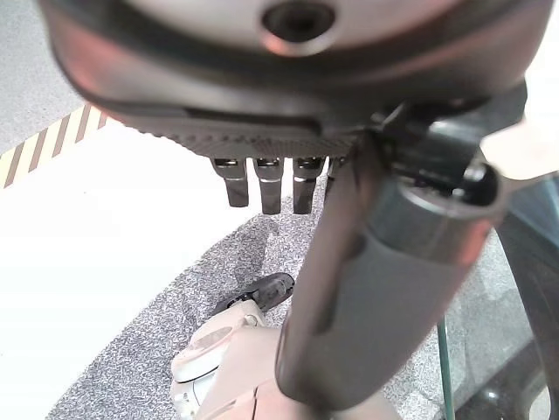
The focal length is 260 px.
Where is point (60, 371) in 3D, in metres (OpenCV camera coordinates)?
(-0.478, 0.312, 0.531)

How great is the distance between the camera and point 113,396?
21.09 inches

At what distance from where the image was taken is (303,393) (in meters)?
0.13

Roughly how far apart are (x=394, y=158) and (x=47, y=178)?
2.677 ft

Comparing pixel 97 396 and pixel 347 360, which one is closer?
pixel 347 360

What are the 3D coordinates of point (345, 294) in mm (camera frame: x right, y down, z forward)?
(15, 22, 77)

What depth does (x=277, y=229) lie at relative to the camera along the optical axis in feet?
2.15

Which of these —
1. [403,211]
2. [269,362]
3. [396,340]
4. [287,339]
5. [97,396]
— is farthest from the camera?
[97,396]

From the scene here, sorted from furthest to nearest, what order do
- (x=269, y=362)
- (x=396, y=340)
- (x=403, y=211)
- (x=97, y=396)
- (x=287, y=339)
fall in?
1. (x=97, y=396)
2. (x=269, y=362)
3. (x=287, y=339)
4. (x=396, y=340)
5. (x=403, y=211)

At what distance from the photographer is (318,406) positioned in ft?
0.41

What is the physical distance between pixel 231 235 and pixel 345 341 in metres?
0.58

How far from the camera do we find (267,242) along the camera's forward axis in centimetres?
64.7

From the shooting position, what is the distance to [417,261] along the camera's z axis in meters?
0.06

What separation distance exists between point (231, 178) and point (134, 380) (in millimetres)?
629

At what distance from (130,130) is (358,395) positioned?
29.93 inches

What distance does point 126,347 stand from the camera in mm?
560

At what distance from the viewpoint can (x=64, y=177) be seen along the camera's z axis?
0.61 m

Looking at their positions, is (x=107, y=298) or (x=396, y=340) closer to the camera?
(x=396, y=340)

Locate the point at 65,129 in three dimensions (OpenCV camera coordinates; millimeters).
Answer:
(-557, -218, 639)

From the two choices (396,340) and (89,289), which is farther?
(89,289)

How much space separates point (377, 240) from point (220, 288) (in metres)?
0.60

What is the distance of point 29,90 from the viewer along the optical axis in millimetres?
642

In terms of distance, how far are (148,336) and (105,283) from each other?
0.15m
